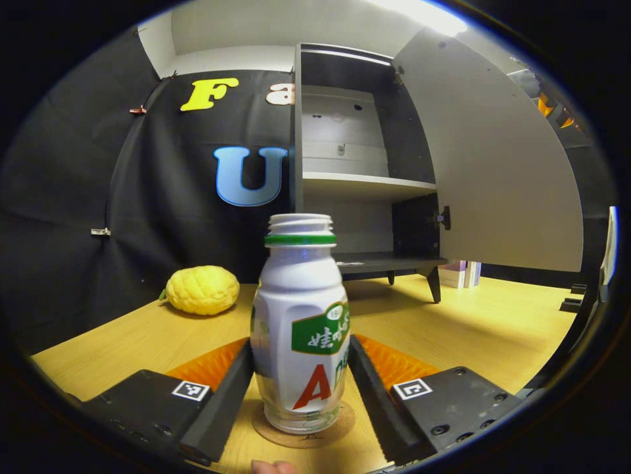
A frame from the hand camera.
Could you estimate how far the bottle @ (x=300, y=322) is from the camera?
3.7 inches.
How much farther than the surface at (x=387, y=257) is the surface at (x=272, y=93) from the camera?
12.2 inches.
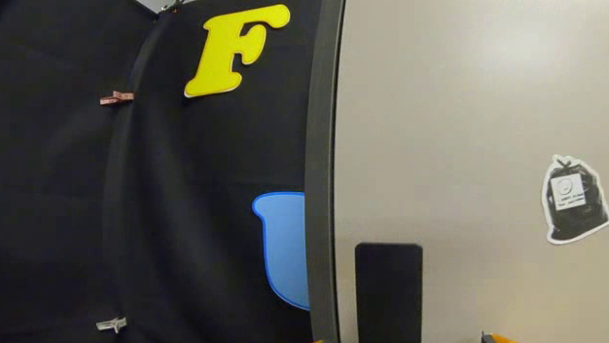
Could you estimate how far the surface at (x=256, y=62) is from the camera?
29.3 inches.
